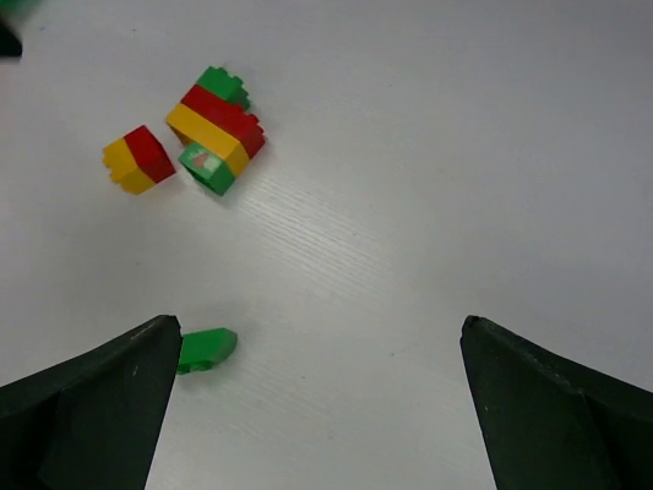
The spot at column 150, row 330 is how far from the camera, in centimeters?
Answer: 12.8 centimeters.
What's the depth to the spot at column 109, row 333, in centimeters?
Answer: 35.4 centimeters or so.
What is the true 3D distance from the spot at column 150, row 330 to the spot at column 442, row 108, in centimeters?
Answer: Just about 31.5 centimeters.
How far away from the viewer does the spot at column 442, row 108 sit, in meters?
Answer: The spot at column 442, row 108 sits about 0.380 meters away.
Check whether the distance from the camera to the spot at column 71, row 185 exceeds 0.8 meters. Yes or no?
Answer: no
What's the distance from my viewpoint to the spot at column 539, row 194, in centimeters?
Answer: The camera is 35.2 centimeters from the spot at column 539, row 194.
